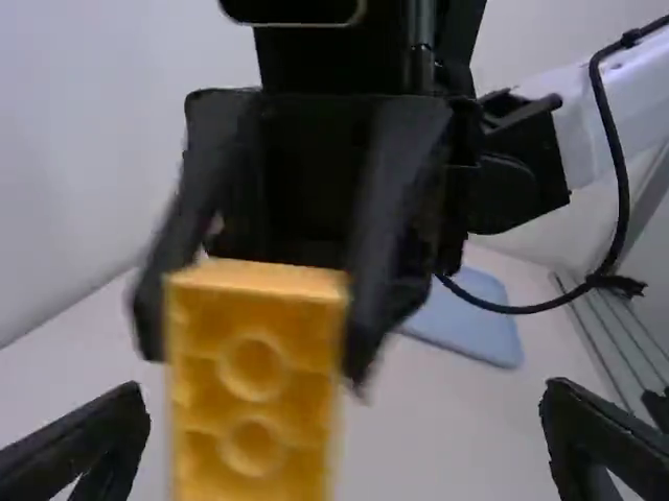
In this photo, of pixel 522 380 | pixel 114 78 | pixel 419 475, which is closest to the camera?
pixel 419 475

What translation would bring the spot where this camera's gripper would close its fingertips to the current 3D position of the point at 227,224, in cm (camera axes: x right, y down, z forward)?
(-3.7, -4.4, 3.4)

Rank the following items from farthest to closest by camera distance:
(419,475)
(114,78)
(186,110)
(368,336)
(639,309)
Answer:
1. (639,309)
2. (114,78)
3. (419,475)
4. (186,110)
5. (368,336)

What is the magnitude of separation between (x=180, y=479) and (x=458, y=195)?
12.1 centimetres

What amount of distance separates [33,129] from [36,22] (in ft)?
0.294

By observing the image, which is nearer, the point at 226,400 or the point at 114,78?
the point at 226,400

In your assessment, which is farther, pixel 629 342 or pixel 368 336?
pixel 629 342

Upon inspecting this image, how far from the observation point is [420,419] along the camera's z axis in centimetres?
43.9

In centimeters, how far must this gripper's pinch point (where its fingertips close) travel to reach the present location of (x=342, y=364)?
3.0

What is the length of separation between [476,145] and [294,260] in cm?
7.5

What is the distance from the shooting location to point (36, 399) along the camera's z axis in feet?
1.144

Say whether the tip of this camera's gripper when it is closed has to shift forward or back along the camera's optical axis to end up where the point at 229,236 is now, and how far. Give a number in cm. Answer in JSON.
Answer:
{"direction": "forward", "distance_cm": 3.5}

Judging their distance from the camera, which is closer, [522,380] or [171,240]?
[171,240]

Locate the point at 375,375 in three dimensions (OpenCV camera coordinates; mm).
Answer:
(38, 143, 482)

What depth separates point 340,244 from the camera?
5.65 inches

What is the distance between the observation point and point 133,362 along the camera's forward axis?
409 mm

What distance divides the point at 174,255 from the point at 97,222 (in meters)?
0.484

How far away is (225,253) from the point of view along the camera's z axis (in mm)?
133

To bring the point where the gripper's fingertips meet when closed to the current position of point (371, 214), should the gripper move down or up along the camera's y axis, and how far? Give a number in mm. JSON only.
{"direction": "up", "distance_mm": 43}

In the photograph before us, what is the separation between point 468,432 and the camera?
43.7 cm

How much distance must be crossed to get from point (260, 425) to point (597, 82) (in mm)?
225

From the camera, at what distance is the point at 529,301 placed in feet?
2.408

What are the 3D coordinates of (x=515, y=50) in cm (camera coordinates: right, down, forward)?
(30.3, -35.9, 71.0)

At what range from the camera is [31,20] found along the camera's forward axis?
1.110 ft

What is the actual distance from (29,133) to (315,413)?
0.428 m

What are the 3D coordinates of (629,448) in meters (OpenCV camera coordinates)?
(0.047, 0.032, 0.066)

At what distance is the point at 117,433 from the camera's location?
82 mm
